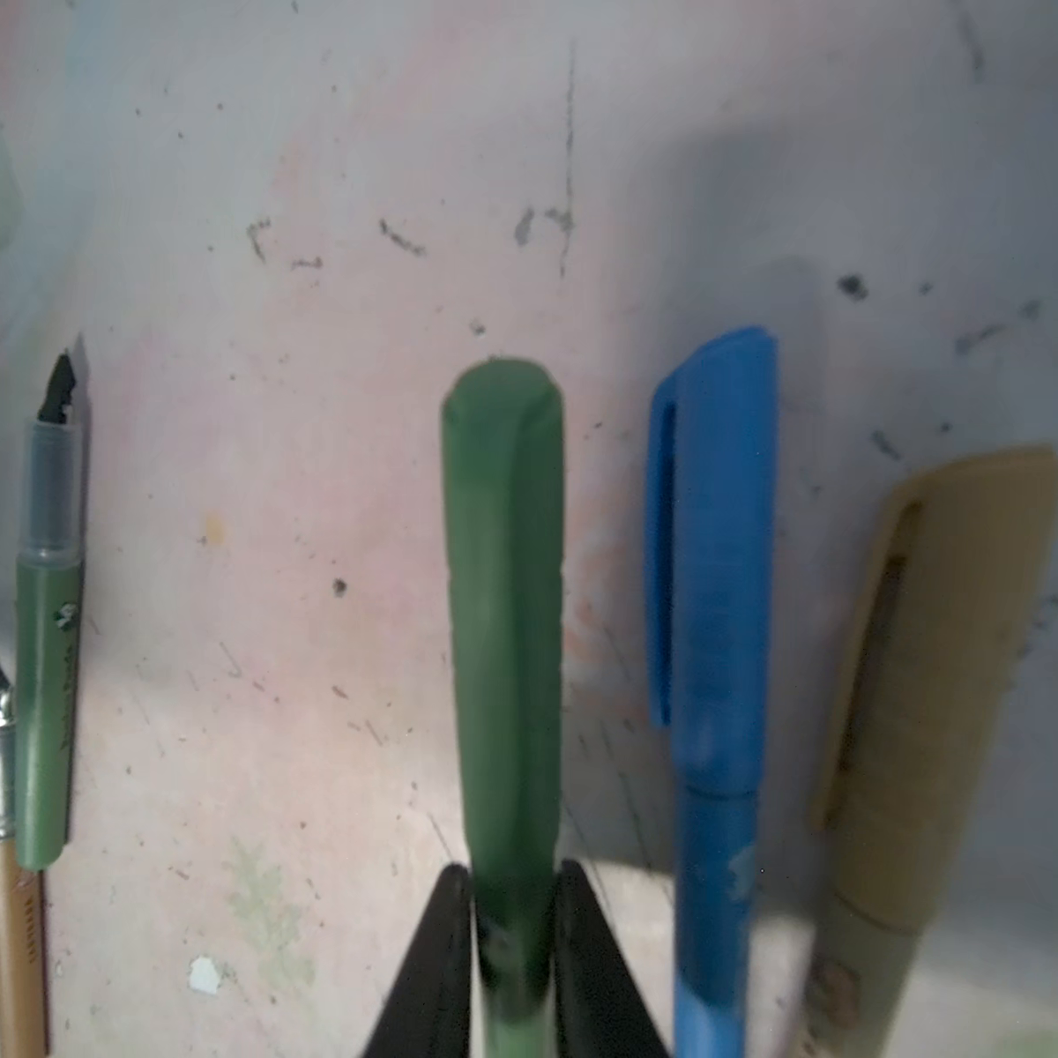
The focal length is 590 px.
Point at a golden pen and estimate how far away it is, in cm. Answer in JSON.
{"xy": [985, 570], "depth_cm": 6.9}
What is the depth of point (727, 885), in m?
0.086
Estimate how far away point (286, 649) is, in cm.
12.5
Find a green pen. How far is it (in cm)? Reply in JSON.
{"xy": [50, 526], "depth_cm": 13.6}
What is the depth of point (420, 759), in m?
0.116
